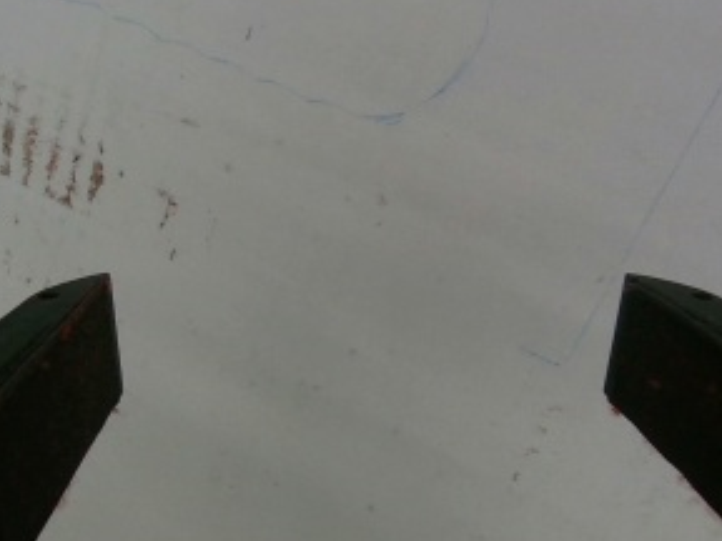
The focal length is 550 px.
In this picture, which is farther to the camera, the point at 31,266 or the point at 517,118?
the point at 31,266

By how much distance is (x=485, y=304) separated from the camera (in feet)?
0.545

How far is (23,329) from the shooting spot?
7.1 cm

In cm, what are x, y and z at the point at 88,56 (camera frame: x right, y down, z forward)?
(-9.1, -7.2, 17.3)

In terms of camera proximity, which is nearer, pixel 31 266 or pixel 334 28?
pixel 334 28

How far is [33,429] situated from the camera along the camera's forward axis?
66 millimetres

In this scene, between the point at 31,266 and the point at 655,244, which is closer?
the point at 655,244

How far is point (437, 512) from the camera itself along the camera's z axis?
183 mm

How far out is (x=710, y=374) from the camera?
77 millimetres

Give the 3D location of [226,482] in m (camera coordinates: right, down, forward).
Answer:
(-0.050, 0.078, 0.197)

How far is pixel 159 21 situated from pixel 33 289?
4.31 inches

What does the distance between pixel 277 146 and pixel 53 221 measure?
0.090 meters

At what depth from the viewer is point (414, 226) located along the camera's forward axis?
0.542 ft

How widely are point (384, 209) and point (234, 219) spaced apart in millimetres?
49

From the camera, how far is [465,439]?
17.6 cm

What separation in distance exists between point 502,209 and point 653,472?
0.292ft

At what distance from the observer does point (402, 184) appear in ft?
0.536

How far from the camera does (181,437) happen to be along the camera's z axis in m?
0.197

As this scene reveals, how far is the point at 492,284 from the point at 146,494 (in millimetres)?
153

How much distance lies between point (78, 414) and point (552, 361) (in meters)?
0.132

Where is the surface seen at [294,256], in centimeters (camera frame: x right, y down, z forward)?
(-2.2, -0.4, 17.4)
